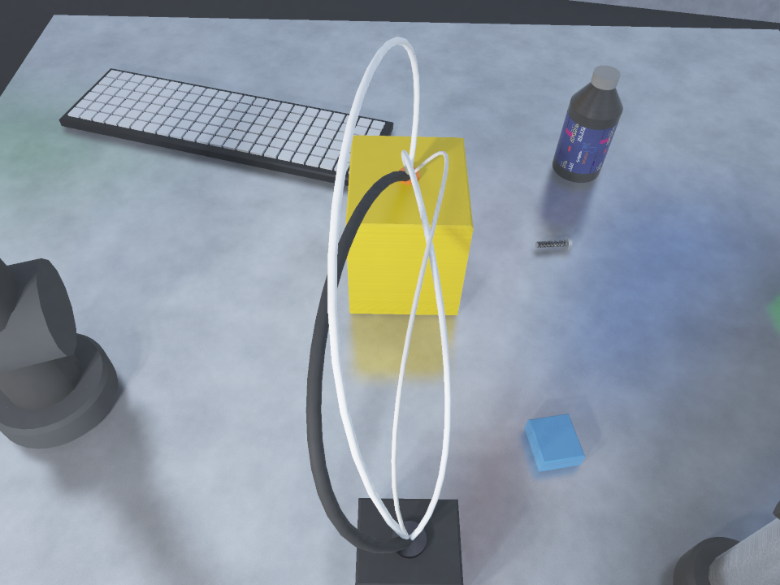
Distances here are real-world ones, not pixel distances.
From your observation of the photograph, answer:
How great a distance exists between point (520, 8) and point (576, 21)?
0.241 m

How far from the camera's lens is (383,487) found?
1.790 ft

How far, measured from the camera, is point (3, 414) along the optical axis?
1.781 feet

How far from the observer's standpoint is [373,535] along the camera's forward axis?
464 mm

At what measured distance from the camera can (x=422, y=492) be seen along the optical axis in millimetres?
544

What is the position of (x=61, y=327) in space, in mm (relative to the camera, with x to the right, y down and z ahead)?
(-266, 29, 501)

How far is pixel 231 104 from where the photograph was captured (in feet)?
2.821

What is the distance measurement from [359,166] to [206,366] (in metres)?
0.250

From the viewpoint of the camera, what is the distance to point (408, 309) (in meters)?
0.654

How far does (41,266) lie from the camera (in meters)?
0.491

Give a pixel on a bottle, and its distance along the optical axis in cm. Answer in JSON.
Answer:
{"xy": [589, 127], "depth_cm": 73.6}

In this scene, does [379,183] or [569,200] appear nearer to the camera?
[379,183]

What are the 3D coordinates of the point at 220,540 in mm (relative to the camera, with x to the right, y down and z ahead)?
(-141, 206, 515)

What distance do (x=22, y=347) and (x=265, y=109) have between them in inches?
19.52

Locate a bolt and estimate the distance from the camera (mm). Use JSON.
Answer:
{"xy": [552, 244], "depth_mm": 719}

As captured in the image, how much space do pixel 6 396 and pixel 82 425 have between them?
72 millimetres

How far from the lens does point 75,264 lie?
27.42 inches

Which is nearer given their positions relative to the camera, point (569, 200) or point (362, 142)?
point (362, 142)
